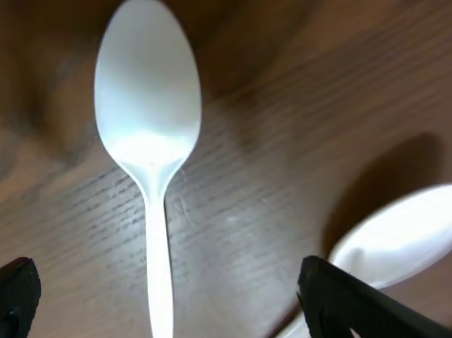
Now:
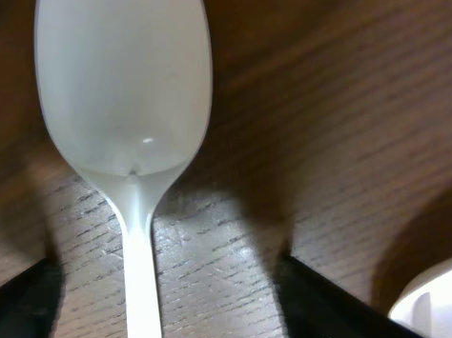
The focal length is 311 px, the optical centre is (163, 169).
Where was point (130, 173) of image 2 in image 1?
[150, 165]
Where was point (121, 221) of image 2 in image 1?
[144, 196]
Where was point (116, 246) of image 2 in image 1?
[140, 216]
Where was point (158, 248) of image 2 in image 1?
[169, 217]
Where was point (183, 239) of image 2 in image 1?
[186, 211]
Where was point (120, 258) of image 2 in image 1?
[143, 225]
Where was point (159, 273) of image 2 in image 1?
[170, 237]
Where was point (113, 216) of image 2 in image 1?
[138, 193]
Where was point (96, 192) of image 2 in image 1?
[128, 176]
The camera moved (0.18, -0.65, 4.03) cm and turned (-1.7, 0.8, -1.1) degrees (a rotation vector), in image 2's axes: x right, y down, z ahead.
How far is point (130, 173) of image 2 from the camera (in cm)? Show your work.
Match in image 1: (150, 165)
Lens distortion: small
Without the rotation = (150, 165) rotated by (1.7, -0.8, 1.1) degrees = (146, 155)
Shift in y = 155 - 173 = -18 px
Pixels from centre = 155 - 169 = -14 px
Depth = (focal length × move down - pixels from centre × move ahead) / shift = (311 × (-0.65) - (-14) × 4.03) / (-18) = (-202.15 - (-56.42)) / (-18) = -145.73 / (-18) = 8.1 cm
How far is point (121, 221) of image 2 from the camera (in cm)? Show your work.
Match in image 1: (144, 196)
Lens distortion: small
Without the rotation = (144, 196) rotated by (1.7, -0.8, 1.1) degrees = (139, 186)
Shift in y = 186 - 221 = -35 px
Pixels from centre = 186 - 169 = 17 px
Depth = (focal length × move down - pixels from centre × move ahead) / shift = (311 × (-0.65) - 17 × 4.03) / (-35) = (-202.15 - 68.51) / (-35) = -270.66 / (-35) = 7.7 cm
